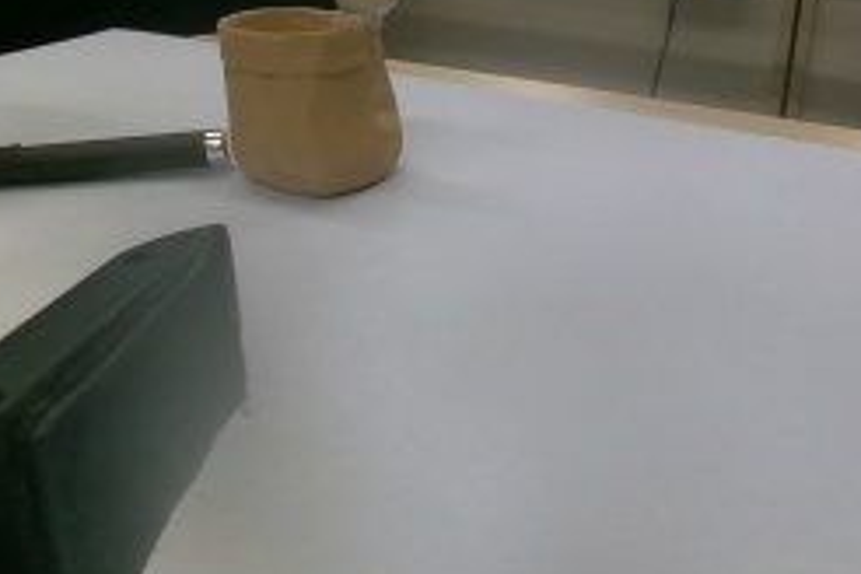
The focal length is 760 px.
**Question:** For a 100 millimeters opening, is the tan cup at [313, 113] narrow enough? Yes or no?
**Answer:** Yes.

